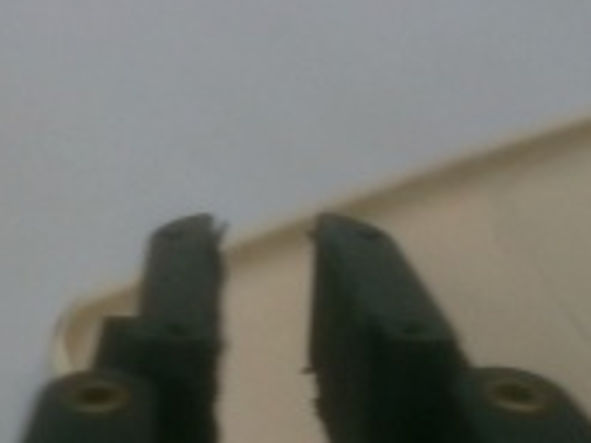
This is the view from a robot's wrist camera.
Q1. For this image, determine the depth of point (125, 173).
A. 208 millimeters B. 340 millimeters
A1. A. 208 millimeters

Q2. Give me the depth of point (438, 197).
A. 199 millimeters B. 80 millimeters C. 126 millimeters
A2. A. 199 millimeters

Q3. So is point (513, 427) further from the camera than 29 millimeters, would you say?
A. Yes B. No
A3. A. Yes

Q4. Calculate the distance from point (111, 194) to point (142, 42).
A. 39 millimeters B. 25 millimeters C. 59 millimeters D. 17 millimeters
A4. C. 59 millimeters

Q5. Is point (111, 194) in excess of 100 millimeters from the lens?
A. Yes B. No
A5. A. Yes

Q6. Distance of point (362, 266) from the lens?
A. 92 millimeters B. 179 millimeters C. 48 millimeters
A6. A. 92 millimeters

